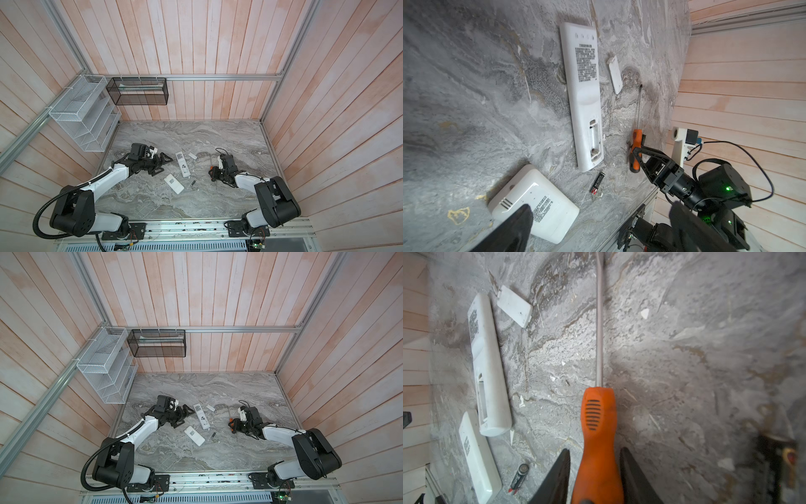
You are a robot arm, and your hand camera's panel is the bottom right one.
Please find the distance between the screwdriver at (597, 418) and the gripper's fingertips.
31 mm

